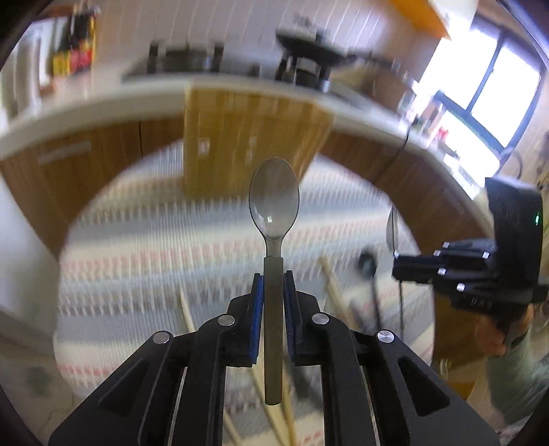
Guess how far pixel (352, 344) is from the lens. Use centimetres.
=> 6.3
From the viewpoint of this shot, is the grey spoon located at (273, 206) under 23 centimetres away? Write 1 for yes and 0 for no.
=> 1
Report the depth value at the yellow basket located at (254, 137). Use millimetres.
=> 224
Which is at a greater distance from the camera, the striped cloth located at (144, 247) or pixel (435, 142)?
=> pixel (435, 142)
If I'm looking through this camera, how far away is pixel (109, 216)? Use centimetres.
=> 22.3
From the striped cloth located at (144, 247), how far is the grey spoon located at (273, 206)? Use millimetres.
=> 185
